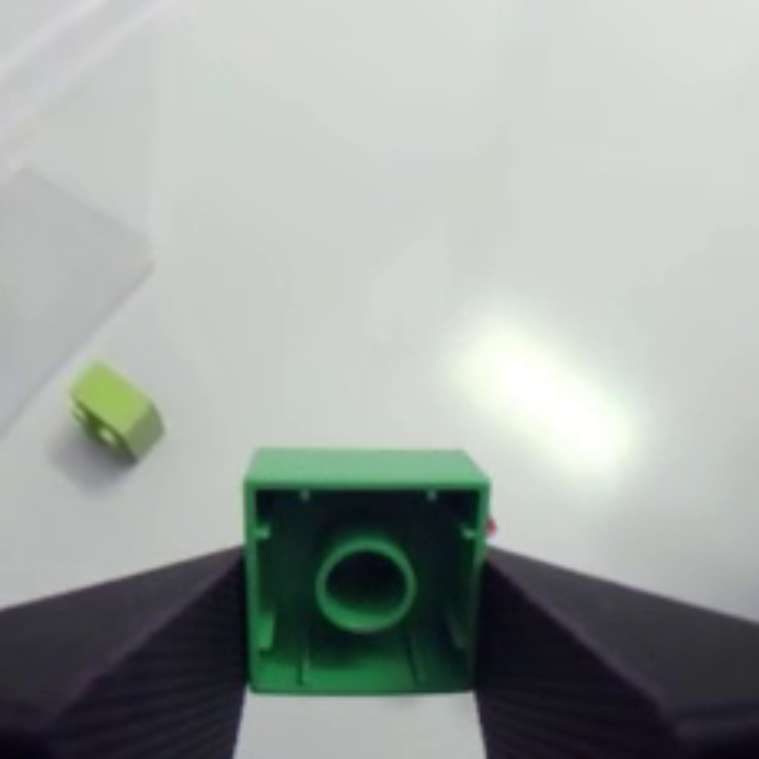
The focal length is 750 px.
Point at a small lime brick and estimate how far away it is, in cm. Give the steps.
Pixel: (110, 405)
Edges: (78, 377), (150, 449)
Apparent size = sqrt((150 - 78)**2 + (449 - 377)**2) = 102 px
Physical size ~ 4.1 cm
Depth = focal length * physical size / apparent size = 750 * 4.1 / 102 = 30.1 cm
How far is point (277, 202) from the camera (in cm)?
37.6
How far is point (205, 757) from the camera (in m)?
0.08
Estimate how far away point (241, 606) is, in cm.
9.2
